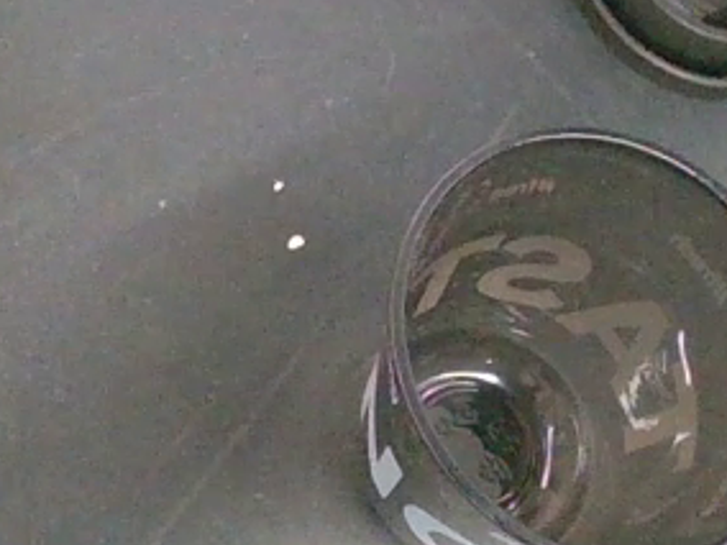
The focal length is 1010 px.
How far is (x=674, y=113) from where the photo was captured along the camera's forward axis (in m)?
0.330

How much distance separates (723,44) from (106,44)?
19.1 cm

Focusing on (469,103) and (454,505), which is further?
(469,103)

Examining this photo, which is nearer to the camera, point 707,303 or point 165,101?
point 707,303

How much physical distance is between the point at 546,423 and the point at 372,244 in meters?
0.070

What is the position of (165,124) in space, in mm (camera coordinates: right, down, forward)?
(-53, -40, 286)

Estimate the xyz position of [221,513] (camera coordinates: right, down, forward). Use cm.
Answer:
(-3.4, 5.8, 24.7)

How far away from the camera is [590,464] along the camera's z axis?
0.255 meters

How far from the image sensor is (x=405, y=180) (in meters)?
0.295

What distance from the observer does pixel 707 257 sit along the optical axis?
0.677ft

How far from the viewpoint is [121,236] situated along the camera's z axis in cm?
27.0

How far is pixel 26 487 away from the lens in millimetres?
240

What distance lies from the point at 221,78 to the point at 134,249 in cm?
5.9

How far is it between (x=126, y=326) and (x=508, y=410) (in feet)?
0.332

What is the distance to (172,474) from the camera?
24.8 cm

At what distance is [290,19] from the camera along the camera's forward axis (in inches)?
12.15

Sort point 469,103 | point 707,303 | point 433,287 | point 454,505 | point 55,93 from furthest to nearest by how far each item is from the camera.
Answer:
point 469,103, point 55,93, point 433,287, point 707,303, point 454,505

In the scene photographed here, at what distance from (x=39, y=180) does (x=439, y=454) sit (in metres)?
0.150

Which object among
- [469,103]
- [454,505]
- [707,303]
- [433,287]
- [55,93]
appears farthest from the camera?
[469,103]

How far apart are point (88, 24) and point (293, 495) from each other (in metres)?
0.143

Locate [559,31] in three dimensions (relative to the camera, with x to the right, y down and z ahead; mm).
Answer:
(66, -80, 332)

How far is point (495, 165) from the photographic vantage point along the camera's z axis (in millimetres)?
196

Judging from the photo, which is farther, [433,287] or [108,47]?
[108,47]
